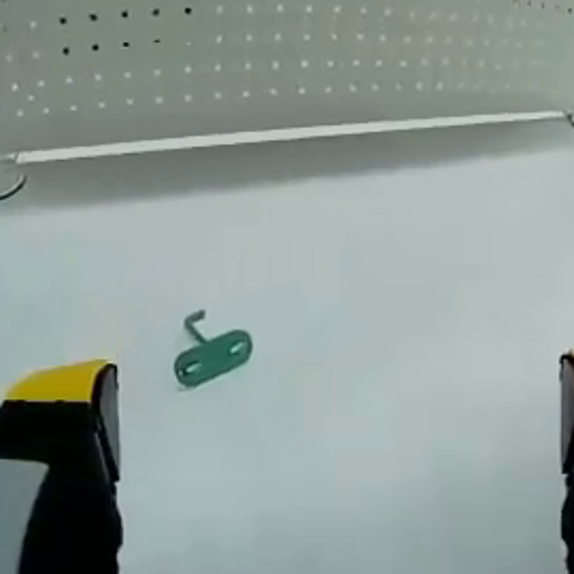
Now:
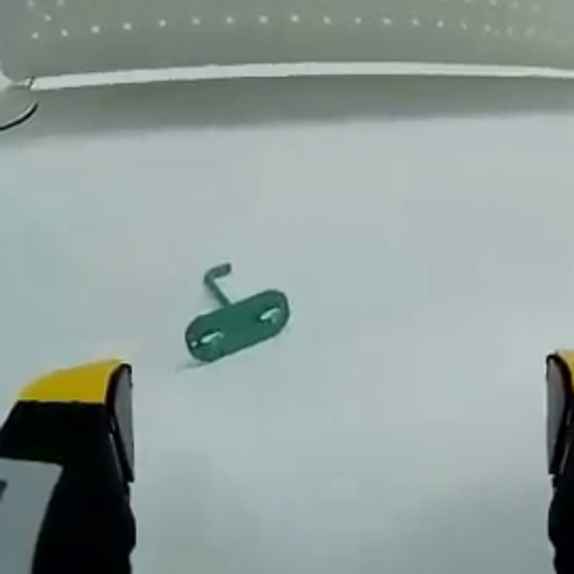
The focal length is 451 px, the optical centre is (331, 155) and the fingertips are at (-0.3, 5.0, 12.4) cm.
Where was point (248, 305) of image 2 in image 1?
[220, 342]
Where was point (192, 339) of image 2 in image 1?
[179, 369]
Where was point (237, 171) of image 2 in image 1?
[204, 232]
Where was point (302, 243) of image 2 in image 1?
[265, 289]
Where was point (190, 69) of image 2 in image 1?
[160, 141]
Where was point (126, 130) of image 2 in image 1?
[107, 200]
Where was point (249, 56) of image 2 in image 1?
[212, 127]
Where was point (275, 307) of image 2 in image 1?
[240, 342]
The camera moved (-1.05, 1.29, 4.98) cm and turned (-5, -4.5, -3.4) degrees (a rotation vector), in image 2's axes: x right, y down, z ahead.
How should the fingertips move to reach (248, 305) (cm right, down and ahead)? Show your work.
In image 1: (220, 342)
Lens distortion: too large to triangulate
Depth by eye ≈ 16.5 cm
Right of the camera ≈ -3.2 cm
Down from the camera ≈ 5.8 cm
Offset = (right, down, depth) − fingertips = (-3.2, 5.8, 16.5) − (-0.3, 5.0, 12.4) = (-2.9, 0.8, 4.1) cm
Would closing now pinch that exact spot? no
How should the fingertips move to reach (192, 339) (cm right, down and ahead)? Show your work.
In image 1: (179, 369)
Lens distortion: too large to triangulate
Depth by eye ≈ 15.3 cm
Right of the camera ≈ -5.2 cm
Down from the camera ≈ 6.9 cm
Offset = (right, down, depth) − fingertips = (-5.2, 6.9, 15.3) − (-0.3, 5.0, 12.4) = (-4.9, 1.9, 2.9) cm
Would closing now pinch that exact spot? no
